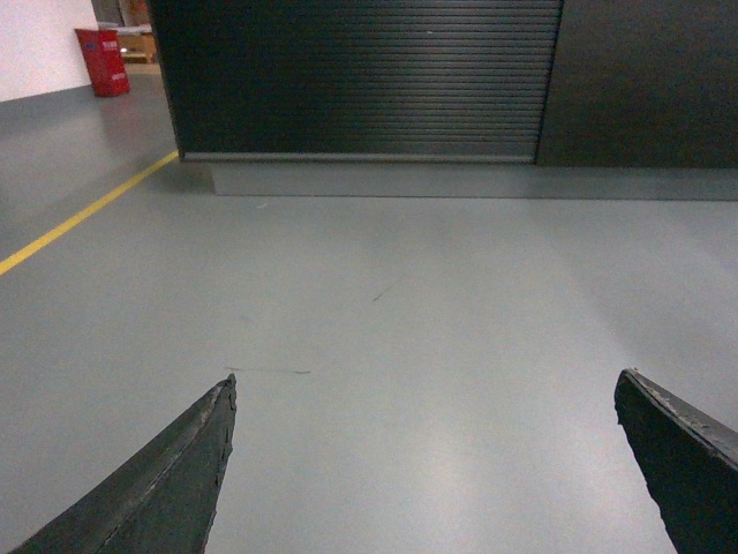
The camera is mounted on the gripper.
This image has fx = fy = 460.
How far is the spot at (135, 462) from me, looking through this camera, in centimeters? 7.4
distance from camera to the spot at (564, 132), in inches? 63.5
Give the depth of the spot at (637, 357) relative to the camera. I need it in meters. 1.022
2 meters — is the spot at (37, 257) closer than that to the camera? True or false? True.
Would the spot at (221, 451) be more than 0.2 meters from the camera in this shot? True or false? False.
